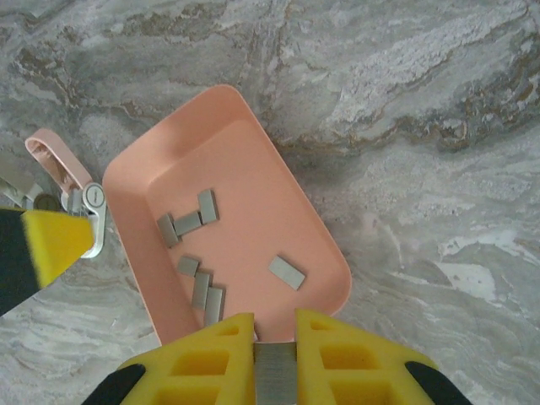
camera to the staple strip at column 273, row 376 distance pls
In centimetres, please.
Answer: About 9.0cm
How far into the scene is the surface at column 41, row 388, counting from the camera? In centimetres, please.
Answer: About 28.5cm
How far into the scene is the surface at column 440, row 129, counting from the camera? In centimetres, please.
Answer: About 23.1cm
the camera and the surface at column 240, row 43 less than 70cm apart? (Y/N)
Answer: Y
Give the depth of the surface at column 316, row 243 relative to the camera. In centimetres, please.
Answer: About 23.9cm
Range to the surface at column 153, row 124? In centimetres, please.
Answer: About 31.0cm
